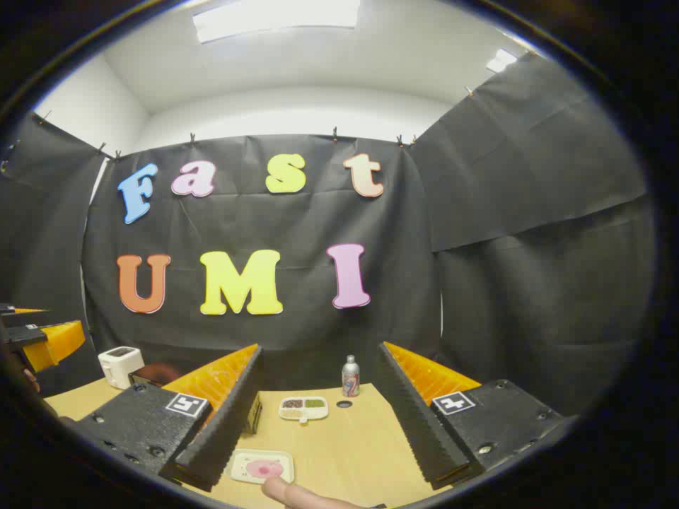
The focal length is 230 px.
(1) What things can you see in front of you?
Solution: Bottle, divided tray, dish with something pink, white appliance, colourful letters
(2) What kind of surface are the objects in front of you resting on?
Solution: They are resting on a light wooden table.
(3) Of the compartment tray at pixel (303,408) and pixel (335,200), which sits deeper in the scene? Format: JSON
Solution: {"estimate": "pixel (335,200)"}
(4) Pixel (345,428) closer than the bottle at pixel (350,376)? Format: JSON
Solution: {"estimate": true}
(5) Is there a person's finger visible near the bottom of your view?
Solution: Yes, a finger is visible near the bottom of the view.
